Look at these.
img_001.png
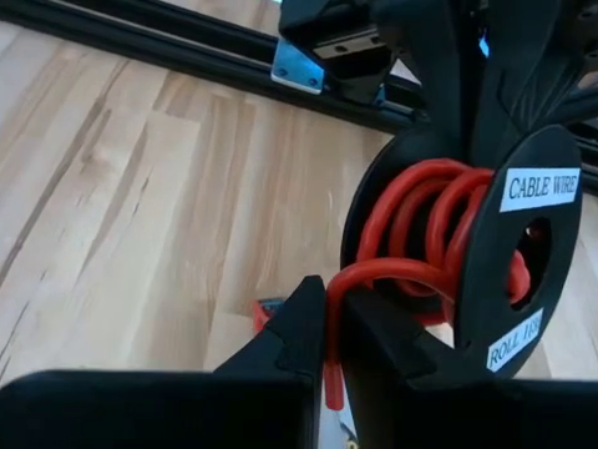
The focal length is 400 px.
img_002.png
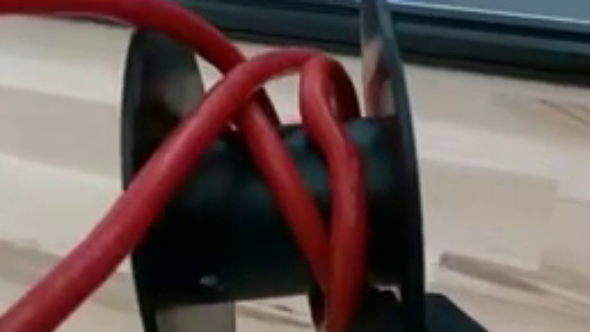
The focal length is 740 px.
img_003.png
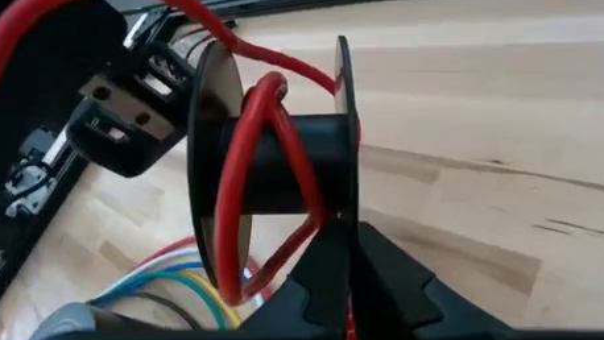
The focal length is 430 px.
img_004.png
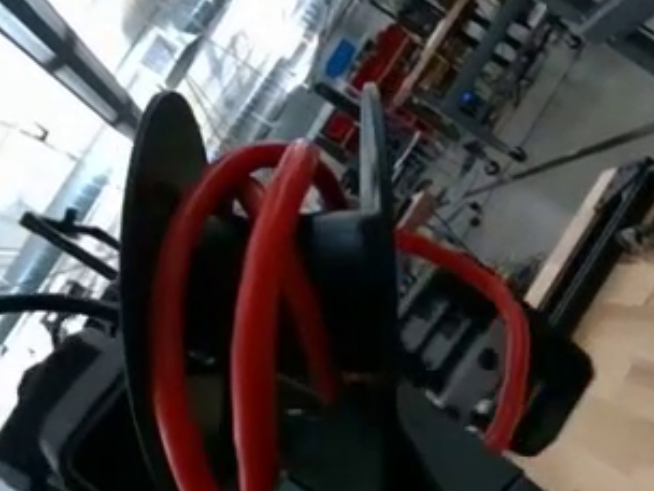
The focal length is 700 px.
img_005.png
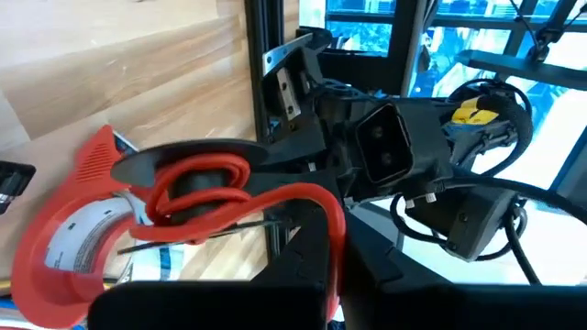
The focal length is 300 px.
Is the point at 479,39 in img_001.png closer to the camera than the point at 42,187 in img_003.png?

Yes.

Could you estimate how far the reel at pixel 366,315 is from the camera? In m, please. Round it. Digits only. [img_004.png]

0.11

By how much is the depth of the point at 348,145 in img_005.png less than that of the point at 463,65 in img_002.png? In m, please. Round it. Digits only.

0.14

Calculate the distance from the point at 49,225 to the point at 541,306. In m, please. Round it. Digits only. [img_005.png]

0.25

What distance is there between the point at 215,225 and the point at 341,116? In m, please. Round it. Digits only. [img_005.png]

0.13

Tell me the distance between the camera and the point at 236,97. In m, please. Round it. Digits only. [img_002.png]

0.10

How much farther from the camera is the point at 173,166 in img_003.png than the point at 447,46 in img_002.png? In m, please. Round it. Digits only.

0.11

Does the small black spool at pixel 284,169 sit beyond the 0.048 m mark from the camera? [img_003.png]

Yes.

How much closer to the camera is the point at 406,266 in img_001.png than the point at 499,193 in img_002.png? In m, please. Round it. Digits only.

0.21

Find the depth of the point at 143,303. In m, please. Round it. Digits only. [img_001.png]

0.25

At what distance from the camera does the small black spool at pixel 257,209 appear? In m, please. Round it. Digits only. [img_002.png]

0.11

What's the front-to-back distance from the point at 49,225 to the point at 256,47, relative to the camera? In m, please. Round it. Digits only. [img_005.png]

0.20

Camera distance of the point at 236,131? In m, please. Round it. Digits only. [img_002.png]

0.11

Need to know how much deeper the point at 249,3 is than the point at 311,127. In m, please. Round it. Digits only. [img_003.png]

0.39

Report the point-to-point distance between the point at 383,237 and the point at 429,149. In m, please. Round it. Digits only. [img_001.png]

0.04

